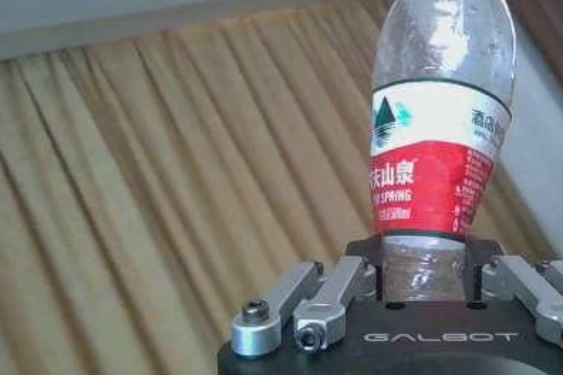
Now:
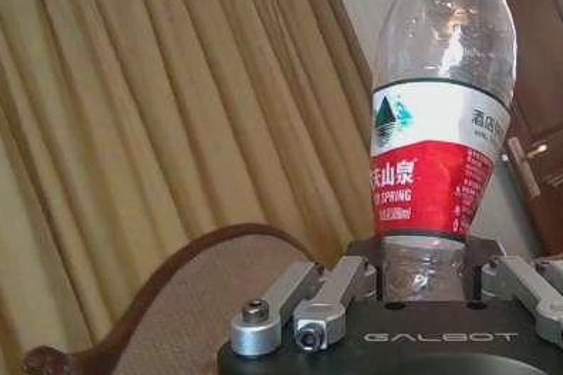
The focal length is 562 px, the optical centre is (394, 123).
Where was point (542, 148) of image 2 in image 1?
out of view
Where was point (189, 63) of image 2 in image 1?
[287, 117]
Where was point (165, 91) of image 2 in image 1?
[270, 147]
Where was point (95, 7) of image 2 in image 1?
[199, 81]
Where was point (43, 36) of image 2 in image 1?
[159, 115]
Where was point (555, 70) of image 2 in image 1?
out of view
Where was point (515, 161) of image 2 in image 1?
out of view
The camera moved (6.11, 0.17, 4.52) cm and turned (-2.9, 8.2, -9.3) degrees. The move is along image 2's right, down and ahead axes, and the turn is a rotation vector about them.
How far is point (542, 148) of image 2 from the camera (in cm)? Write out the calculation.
Match in image 1: out of view, so can't triangulate
Depth ~ 215.9 cm
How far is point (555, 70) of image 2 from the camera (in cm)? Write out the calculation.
Match in image 1: out of view, so can't triangulate
Depth ~ 235.3 cm
